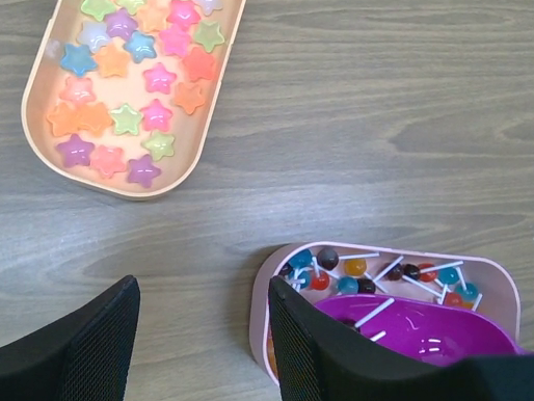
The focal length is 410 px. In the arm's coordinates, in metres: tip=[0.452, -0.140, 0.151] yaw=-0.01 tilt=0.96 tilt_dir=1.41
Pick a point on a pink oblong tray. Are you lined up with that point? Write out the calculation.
Pink oblong tray: at (501, 301)
Where the gripper would land if it went straight down: (167, 274)
Error right in the image ≈ 0.240 m
Error up in the image ≈ -0.021 m
Image right, in the arm's axes = (cos(yaw), sin(yaw)) = (cos(-0.01), sin(-0.01)) = (1.000, -0.010)
Image up, in the arm's axes = (-sin(yaw), cos(yaw)) = (0.010, 1.000)
Move = error right · image right + error up · image up = 0.240 · (1.000, -0.010) + (-0.021) · (0.010, 1.000) = (0.240, -0.023) m
Goal = tip + move = (0.452, -0.140) + (0.240, -0.023) = (0.692, -0.163) m
Length of the move = √(0.240² + (-0.023)²) = 0.241 m
Lined up (within 0.02 m)? 0.241 ≥ 0.02, so no
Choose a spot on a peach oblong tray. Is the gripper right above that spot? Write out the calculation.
Peach oblong tray: at (119, 97)
Where the gripper would land if it went straight down: (167, 274)
Error right in the image ≈ -0.034 m
Error up in the image ≈ 0.117 m
Image right, in the arm's axes = (cos(yaw), sin(yaw)) = (cos(-0.01), sin(-0.01)) = (1.000, -0.010)
Image up, in the arm's axes = (-sin(yaw), cos(yaw)) = (0.010, 1.000)
Move = error right · image right + error up · image up = -0.034 · (1.000, -0.010) + 0.117 · (0.010, 1.000) = (-0.033, 0.117) m
Goal = tip + move = (0.452, -0.140) + (-0.033, 0.117) = (0.419, -0.023) m
Length of the move = √((-0.033)² + 0.117²) = 0.122 m
Lined up (within 0.02 m)? 0.122 ≥ 0.02, so no
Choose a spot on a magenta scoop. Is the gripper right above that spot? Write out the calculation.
Magenta scoop: at (434, 333)
Where the gripper would land if it went straight down: (167, 274)
Error right in the image ≈ 0.160 m
Error up in the image ≈ -0.036 m
Image right, in the arm's axes = (cos(yaw), sin(yaw)) = (cos(-0.01), sin(-0.01)) = (1.000, -0.010)
Image up, in the arm's axes = (-sin(yaw), cos(yaw)) = (0.010, 1.000)
Move = error right · image right + error up · image up = 0.160 · (1.000, -0.010) + (-0.036) · (0.010, 1.000) = (0.160, -0.038) m
Goal = tip + move = (0.452, -0.140) + (0.160, -0.038) = (0.612, -0.178) m
Length of the move = √(0.160² + (-0.038)²) = 0.164 m
Lined up (within 0.02 m)? 0.164 ≥ 0.02, so no
